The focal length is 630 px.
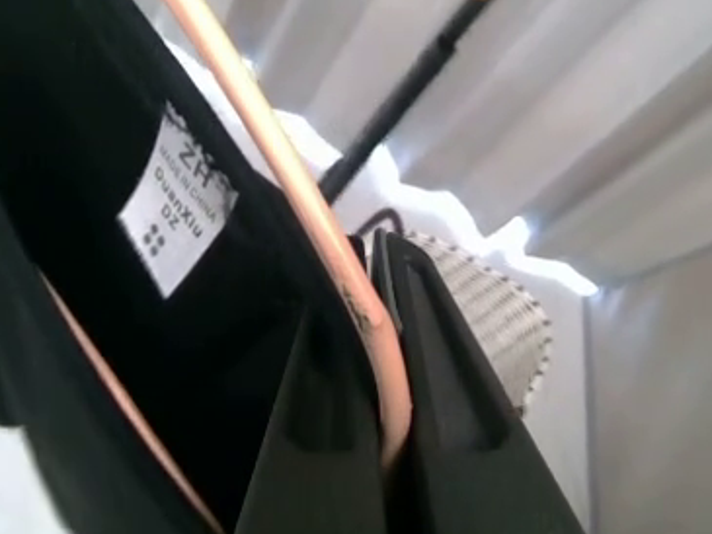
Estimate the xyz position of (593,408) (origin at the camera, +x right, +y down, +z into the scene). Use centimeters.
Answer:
(57.8, 34.4, 156.8)

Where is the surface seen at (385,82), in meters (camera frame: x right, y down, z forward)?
(0.056, -0.361, 1.243)

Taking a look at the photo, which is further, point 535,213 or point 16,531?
point 535,213

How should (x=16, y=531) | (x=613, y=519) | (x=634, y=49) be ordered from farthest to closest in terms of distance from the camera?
(x=613, y=519), (x=634, y=49), (x=16, y=531)

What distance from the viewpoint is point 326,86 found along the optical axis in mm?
1285

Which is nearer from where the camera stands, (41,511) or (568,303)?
(41,511)

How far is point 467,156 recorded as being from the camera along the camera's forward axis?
4.581 feet

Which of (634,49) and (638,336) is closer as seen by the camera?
(634,49)

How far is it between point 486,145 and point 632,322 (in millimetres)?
606

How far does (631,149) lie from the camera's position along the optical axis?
4.288ft

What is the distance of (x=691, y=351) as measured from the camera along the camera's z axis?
4.639 feet

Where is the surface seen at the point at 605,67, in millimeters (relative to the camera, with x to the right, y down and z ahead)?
(446, -359, 1158)

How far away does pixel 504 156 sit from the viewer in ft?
4.509

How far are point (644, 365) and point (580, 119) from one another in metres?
0.619

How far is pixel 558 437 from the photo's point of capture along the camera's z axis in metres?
1.495

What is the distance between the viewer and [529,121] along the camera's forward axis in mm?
1291

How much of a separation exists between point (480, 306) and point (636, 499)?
680mm

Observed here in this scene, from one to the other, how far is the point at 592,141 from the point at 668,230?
1.146ft

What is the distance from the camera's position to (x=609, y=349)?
1607mm

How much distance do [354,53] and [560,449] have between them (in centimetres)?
99.3

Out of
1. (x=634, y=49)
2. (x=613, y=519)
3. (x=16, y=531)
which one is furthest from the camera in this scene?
(x=613, y=519)

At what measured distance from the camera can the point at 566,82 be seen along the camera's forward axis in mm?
1201

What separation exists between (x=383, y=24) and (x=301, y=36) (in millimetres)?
166
